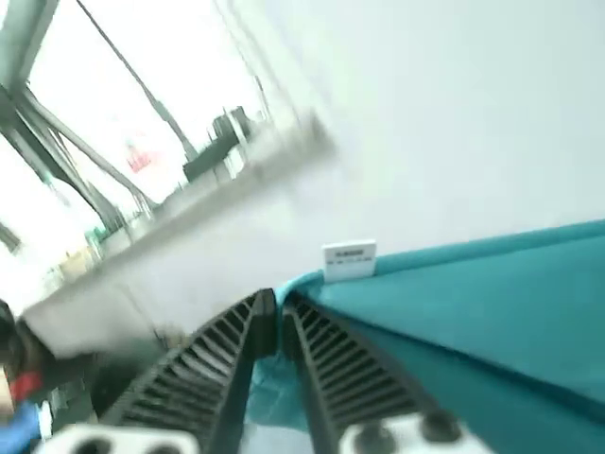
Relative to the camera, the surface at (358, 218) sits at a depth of 55 cm.
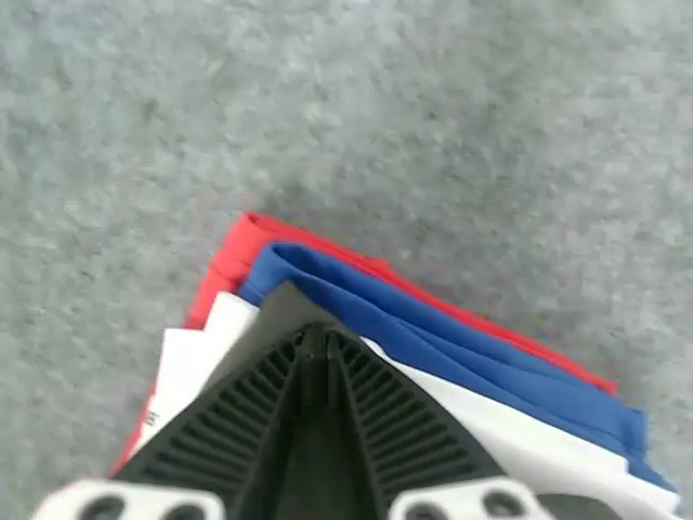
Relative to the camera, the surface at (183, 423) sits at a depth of 9 cm.
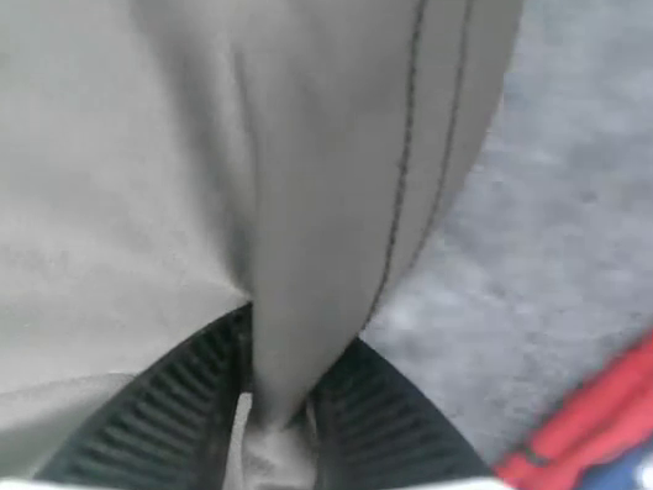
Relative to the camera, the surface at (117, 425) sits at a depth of 9 cm.
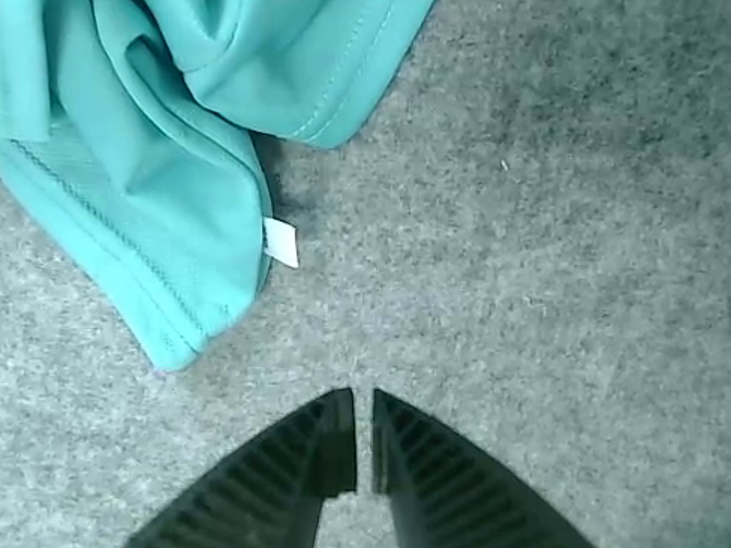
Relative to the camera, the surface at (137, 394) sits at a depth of 24 cm.
